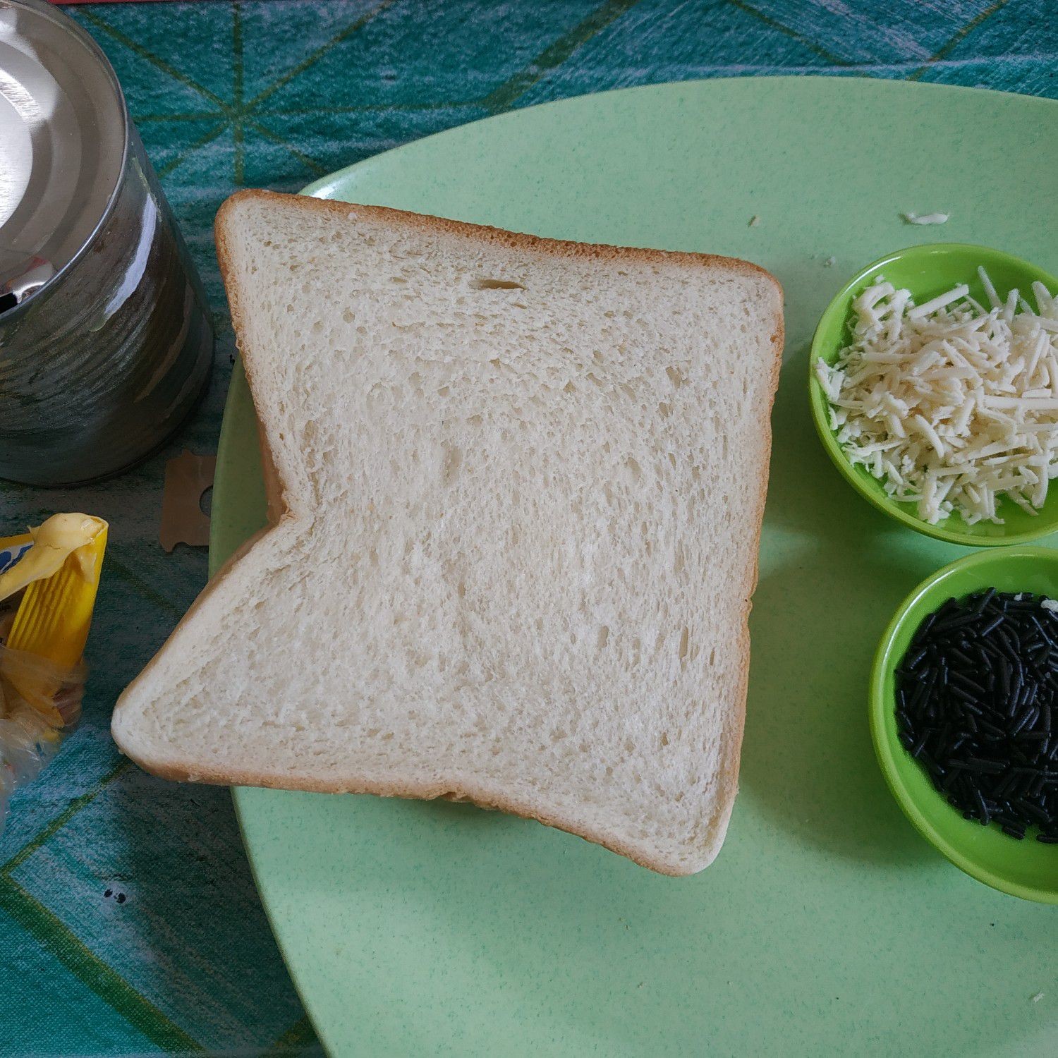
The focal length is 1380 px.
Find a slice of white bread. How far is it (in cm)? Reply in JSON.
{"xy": [484, 525], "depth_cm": 27.6}
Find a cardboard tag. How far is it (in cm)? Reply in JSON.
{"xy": [186, 501], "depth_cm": 30.6}
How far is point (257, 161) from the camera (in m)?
0.323
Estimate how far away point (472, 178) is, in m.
0.308
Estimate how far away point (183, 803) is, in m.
0.294
